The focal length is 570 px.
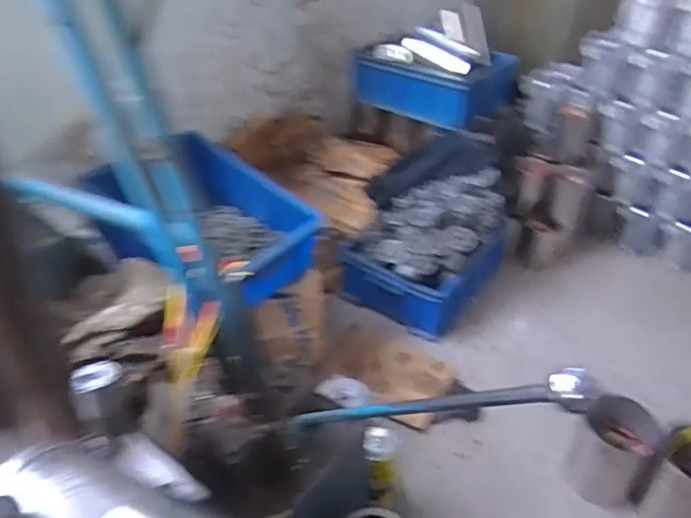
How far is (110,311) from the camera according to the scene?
801 mm

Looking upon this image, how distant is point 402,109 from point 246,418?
3.907 feet

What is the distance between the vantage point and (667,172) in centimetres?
150.8

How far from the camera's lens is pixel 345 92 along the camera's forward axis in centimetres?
172.9

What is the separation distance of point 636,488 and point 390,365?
0.541m

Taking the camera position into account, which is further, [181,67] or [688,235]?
[688,235]

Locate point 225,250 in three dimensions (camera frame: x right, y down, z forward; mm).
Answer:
(-243, -18, 1153)

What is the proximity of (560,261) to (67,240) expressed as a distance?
1285 mm

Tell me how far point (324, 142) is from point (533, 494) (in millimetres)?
1094

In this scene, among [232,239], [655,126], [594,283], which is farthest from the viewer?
[594,283]

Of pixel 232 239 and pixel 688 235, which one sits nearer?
pixel 232 239

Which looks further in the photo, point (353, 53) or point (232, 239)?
point (353, 53)

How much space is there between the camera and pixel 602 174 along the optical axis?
1.597 m

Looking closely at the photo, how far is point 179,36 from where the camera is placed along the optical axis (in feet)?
4.156

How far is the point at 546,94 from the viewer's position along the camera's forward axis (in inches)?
65.12

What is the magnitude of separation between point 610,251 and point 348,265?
86.5 centimetres

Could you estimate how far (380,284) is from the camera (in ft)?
4.444

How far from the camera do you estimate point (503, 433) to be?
107.4 cm

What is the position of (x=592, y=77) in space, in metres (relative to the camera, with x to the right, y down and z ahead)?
(0.668, -0.492, 1.533)

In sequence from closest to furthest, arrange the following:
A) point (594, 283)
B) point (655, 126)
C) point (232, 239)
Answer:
point (232, 239)
point (655, 126)
point (594, 283)

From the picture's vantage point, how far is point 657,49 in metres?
1.412

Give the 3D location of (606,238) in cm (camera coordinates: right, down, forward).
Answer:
(79.3, -6.3, 172.0)

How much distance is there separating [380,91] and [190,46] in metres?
0.588
